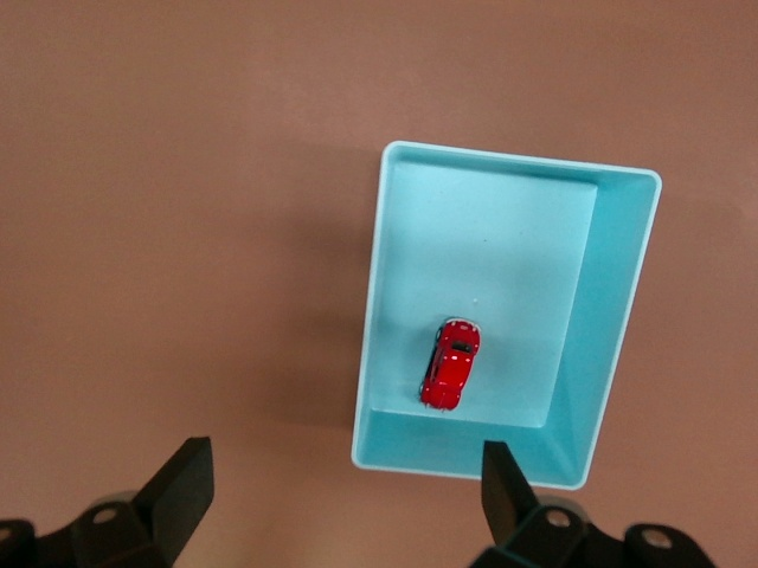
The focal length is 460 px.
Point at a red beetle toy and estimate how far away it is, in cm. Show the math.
Pixel: (450, 361)
Opposite edges: (437, 408), (465, 320)
Apparent span = √((465 − 437)² + (408 − 320)²) = 92 px
Actual span ≈ 10.3 cm
Distance = focal length × actual span / apparent span = 460 × 10.3 / 92 = 51.5 cm
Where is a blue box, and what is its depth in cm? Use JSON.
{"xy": [608, 331], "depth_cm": 43.9}
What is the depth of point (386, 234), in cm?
49.8
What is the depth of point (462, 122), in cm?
47.1
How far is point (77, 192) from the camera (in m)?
0.498
